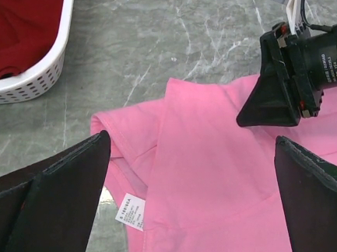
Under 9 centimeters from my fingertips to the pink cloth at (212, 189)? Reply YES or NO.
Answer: NO.
